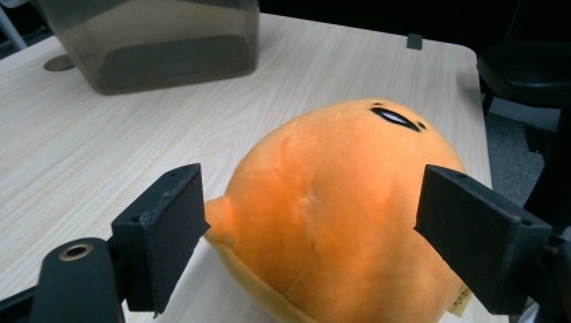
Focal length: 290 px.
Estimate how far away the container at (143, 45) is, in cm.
29.5
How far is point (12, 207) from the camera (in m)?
0.231
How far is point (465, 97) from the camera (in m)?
0.336
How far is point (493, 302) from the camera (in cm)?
6.8
